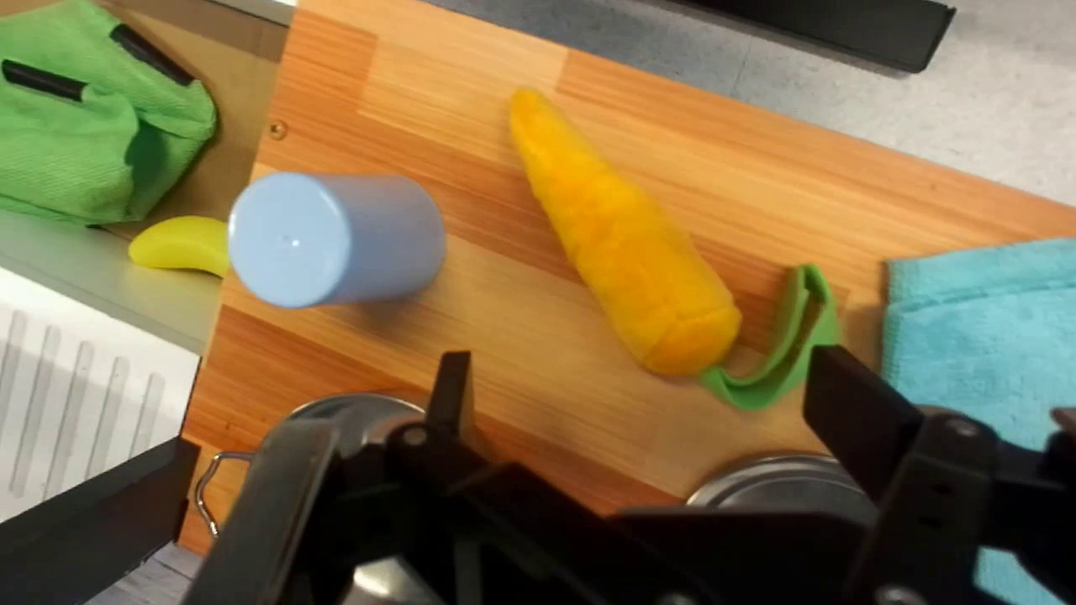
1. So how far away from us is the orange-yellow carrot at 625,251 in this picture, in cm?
19.3 centimetres
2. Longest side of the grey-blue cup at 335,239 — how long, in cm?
7.8 centimetres
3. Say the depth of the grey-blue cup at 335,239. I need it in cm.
17.5 centimetres
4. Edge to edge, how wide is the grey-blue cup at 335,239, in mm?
39 millimetres
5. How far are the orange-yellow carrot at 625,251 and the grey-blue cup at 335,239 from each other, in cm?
8.7 centimetres
